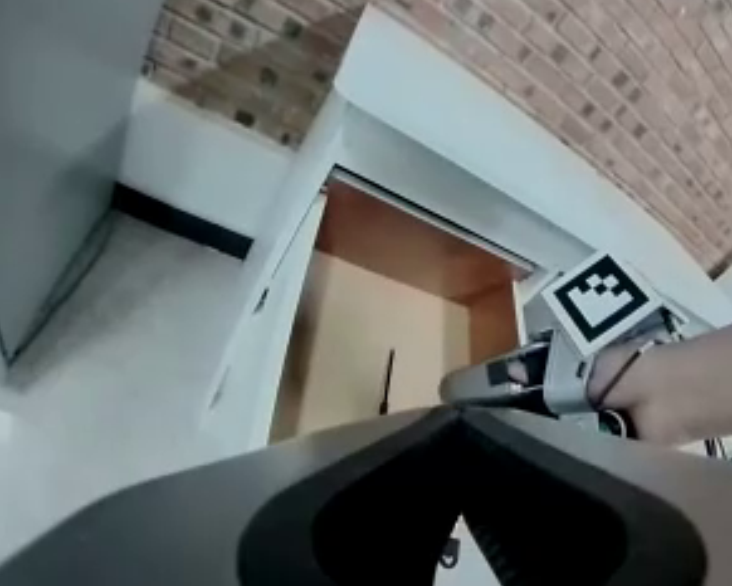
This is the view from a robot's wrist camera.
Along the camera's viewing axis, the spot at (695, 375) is 17.8cm out.
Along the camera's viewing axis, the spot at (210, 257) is 103.8cm out.
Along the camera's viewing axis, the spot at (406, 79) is 35.6cm out.
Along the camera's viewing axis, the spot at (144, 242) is 95.8cm out.
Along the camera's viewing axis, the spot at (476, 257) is 46.1cm out.
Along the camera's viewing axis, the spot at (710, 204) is 102.5cm out.
